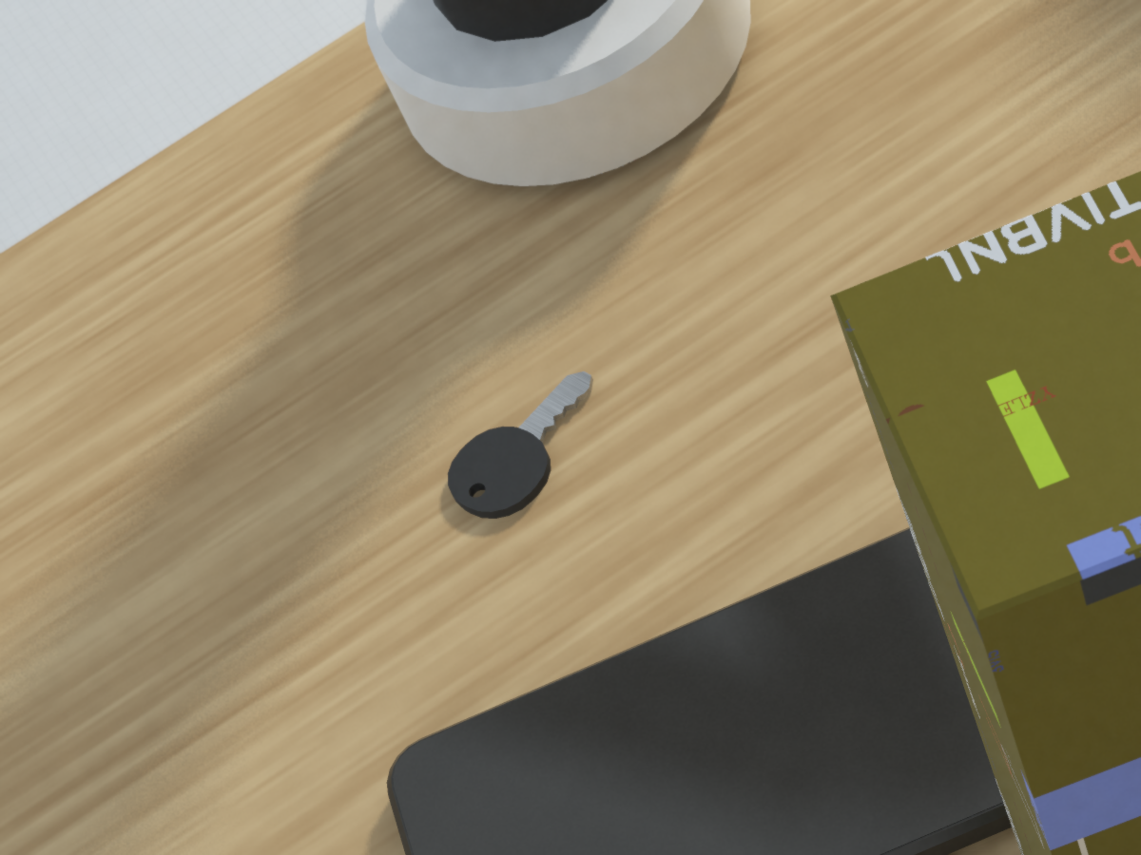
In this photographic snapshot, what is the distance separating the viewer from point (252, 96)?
70.2 cm

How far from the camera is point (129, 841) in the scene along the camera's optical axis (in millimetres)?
566

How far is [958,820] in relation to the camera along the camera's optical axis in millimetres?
501

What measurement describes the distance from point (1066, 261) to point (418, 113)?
0.307m

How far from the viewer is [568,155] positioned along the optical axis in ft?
2.080

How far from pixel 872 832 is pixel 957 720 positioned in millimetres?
29

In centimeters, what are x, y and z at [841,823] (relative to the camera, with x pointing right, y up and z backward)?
(5.3, -7.7, -50.8)

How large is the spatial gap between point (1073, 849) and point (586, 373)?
247mm

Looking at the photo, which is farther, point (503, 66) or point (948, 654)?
point (503, 66)

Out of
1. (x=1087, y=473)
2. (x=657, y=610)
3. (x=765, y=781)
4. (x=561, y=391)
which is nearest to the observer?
(x=1087, y=473)

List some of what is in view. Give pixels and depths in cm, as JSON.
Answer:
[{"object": "key", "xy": [512, 456], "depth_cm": 59.5}]

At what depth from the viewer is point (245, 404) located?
634 mm

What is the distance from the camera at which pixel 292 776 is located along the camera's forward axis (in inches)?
22.18

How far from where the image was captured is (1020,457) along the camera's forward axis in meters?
0.343

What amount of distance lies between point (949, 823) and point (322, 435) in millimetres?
193

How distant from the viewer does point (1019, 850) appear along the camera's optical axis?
0.502m

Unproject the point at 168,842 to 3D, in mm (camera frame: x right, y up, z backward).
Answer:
(-87, -90, -563)
